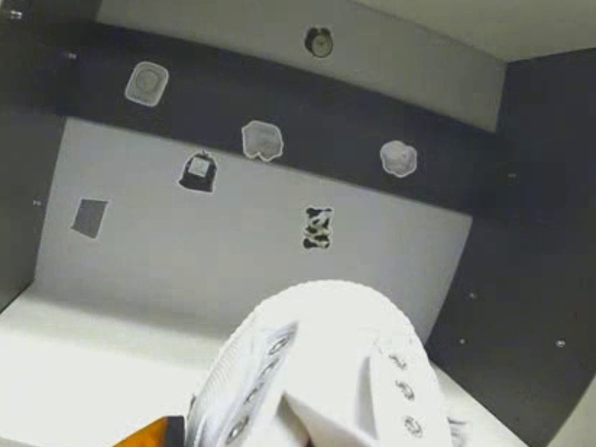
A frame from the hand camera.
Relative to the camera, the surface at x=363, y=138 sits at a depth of 0.303 meters.
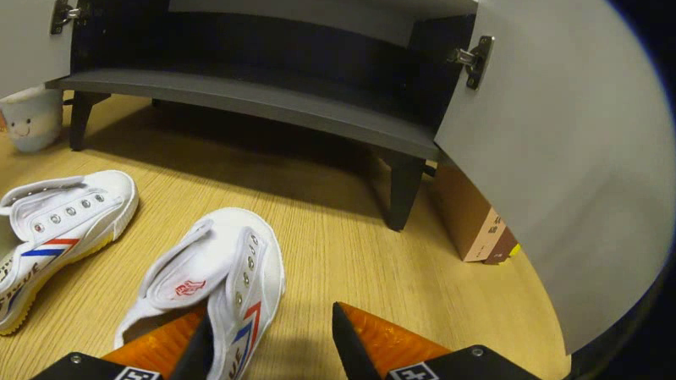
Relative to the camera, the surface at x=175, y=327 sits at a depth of 0.096 meters.
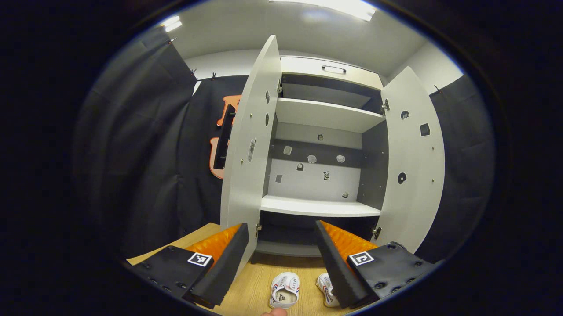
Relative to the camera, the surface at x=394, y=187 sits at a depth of 0.358 meters.
